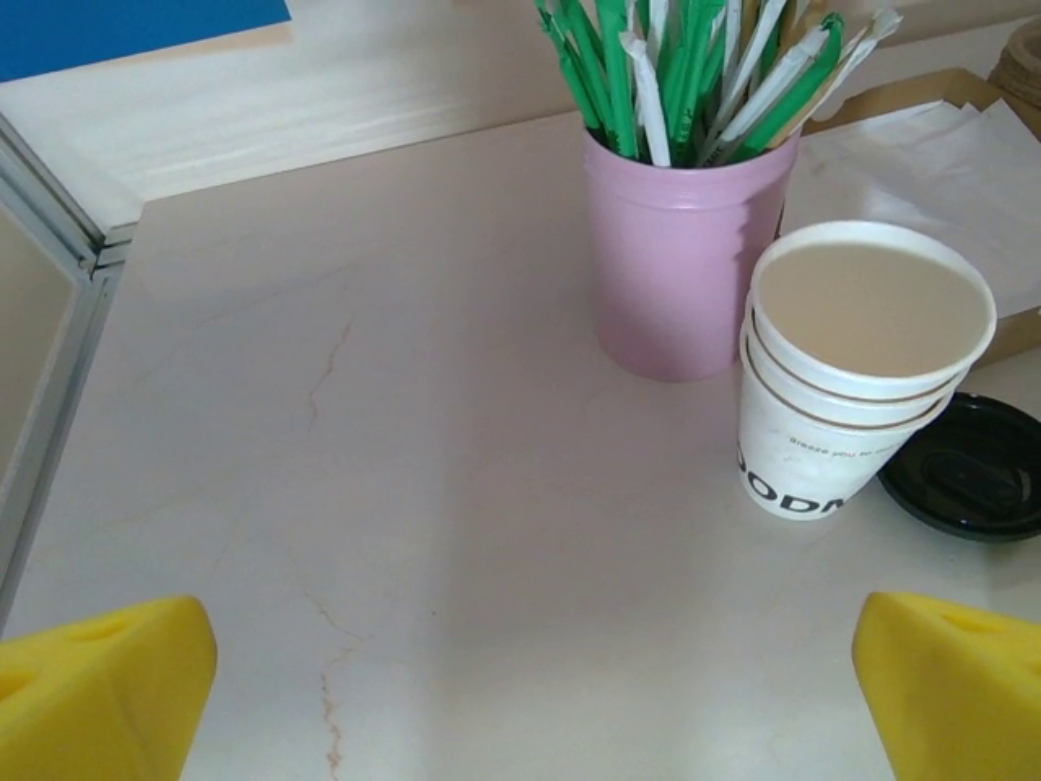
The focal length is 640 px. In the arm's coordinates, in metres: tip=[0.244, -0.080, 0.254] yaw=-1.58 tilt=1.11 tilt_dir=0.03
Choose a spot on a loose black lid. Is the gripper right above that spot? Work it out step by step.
Loose black lid: at (976, 472)
Going straight down, the gripper lands: below the image
Offset right in the image ≈ 0.219 m
Offset up in the image ≈ 0.143 m
Image right, in the arm's axes = (cos(yaw), sin(yaw)) = (cos(-1.58), sin(-1.58)) = (-0.009, -1.000)
Image up, in the arm's axes = (-sin(yaw), cos(yaw)) = (1.000, -0.009)
Move = offset right × image right + offset up × image up = 0.219 × (-0.009, -1.000) + 0.143 × (1.000, -0.009) = (0.141, -0.220) m
New position = tip + move = (0.244, -0.080) + (0.141, -0.220) = (0.385, -0.300) m
Distance to move = √(0.141² + (-0.220)²) = 0.261 m
Lined up (within 0.02 m)? 0.261 ≥ 0.02, so no
